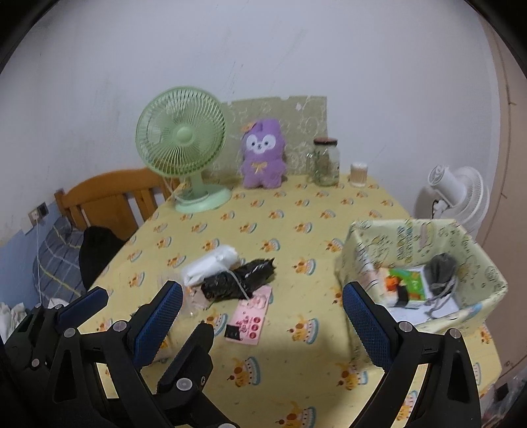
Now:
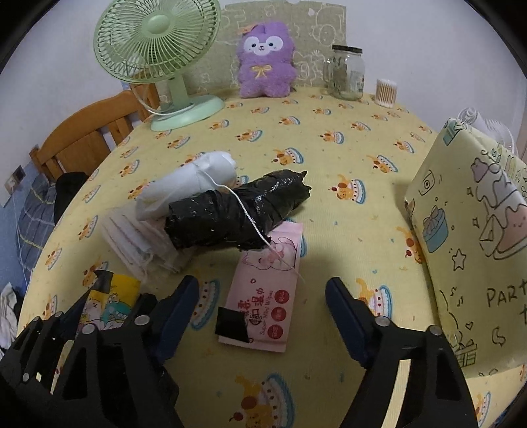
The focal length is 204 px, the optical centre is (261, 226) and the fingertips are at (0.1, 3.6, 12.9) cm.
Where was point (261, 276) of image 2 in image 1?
[248, 311]
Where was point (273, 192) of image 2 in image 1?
[254, 272]
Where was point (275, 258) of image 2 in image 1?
[255, 303]
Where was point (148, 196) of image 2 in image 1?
[192, 270]
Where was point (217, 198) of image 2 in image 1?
[227, 275]
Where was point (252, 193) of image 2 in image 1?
[244, 272]
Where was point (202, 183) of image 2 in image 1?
[220, 266]
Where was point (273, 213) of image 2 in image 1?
[255, 282]
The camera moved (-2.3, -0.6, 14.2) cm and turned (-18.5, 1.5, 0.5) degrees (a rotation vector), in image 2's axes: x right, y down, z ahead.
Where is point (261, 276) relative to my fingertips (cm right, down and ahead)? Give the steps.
Match in image 1: (248, 311)
Lens distortion: too large to triangulate
Estimated depth ≈ 12.3 cm
Right of the camera = (x − centre x) × depth / focal length = (261 − 261) × 12.3 / 204 = 0.0 cm
Down from the camera = (y − centre y) × depth / focal length = (276 − 226) × 12.3 / 204 = 3.0 cm
From the fingertips = (right, down, depth) − fingertips = (0.0, 3.0, 12.3) − (0.1, 3.6, 12.9) = (-0.1, -0.6, -0.6) cm
Would closing now pinch that exact spot? yes
